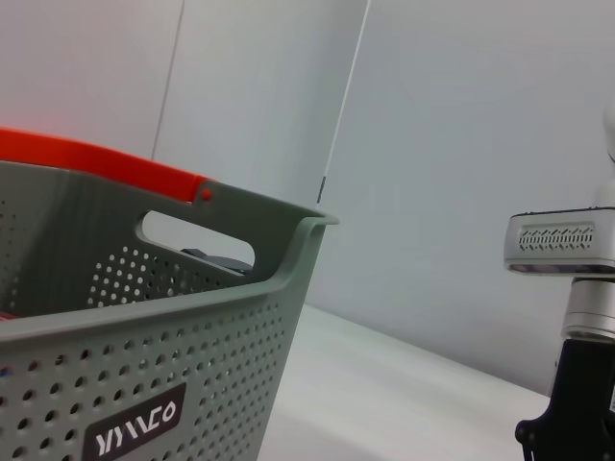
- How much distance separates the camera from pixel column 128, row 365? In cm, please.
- In camera coordinates, pixel column 128, row 365 has a depth of 22.9cm.
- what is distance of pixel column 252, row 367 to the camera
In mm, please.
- Measured from the camera, pixel column 252, row 367 is 331mm away.
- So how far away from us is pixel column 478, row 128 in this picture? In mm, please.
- In camera coordinates, pixel column 478, row 128 has a depth of 838mm.
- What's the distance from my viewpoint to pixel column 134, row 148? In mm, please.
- In camera coordinates, pixel column 134, row 148 has a depth of 552mm.
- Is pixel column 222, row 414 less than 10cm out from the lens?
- No.
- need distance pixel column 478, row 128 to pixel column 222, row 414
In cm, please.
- The Euclidean distance from pixel column 478, row 128 to pixel column 222, row 414 measures 65.1cm.
